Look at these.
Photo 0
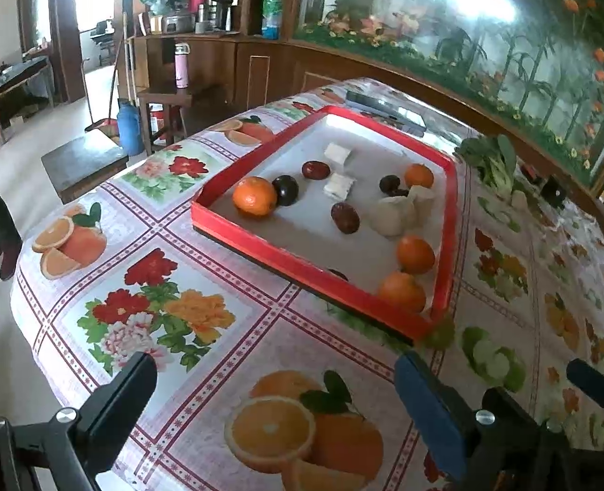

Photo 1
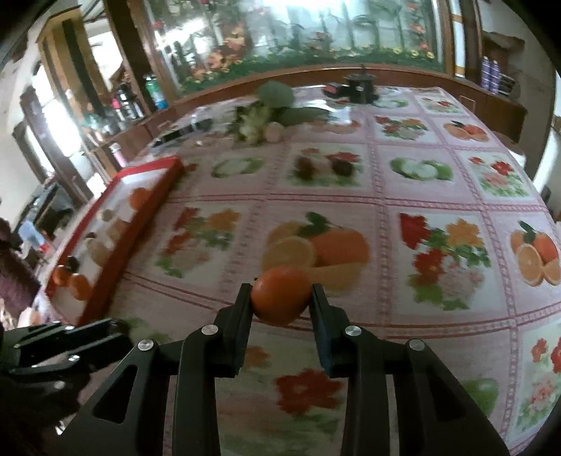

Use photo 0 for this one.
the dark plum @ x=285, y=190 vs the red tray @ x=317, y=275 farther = the dark plum
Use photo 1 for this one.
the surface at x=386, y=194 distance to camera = 193 mm
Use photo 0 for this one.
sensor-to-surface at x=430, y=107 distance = 620 mm
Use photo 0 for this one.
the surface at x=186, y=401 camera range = 131 mm
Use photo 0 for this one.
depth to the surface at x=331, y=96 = 498 mm
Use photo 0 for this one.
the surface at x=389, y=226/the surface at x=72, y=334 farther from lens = the surface at x=389, y=226
